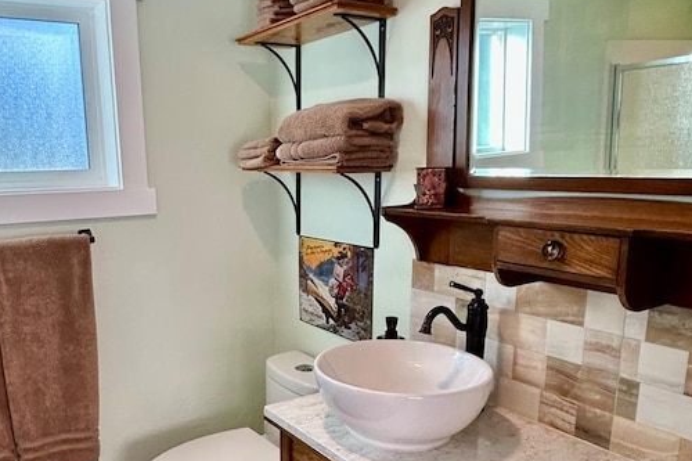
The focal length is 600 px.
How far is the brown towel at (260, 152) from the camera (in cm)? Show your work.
Endpoints: (236, 154), (276, 154)
Physical size ≈ 13.6 cm
Size in pixels = 276 - 236 = 40 px
Depth = focal length × physical size / size in pixels = 600 × 13.6 / 40 = 204.0 cm
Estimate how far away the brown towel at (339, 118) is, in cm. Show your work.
Endpoints: (279, 126), (403, 113)
Physical size ≈ 35.9 cm
Size in pixels = √((403 - 279)² + (126 - 113)²) = 125 px
Depth = focal length × physical size / size in pixels = 600 × 35.9 / 125 = 172.3 cm
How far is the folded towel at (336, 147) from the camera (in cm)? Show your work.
Endpoints: (277, 149), (396, 148)
Physical size ≈ 34.6 cm
Size in pixels = √((396 - 277)² + (149 - 148)²) = 119 px
Depth = focal length × physical size / size in pixels = 600 × 34.6 / 119 = 174.5 cm
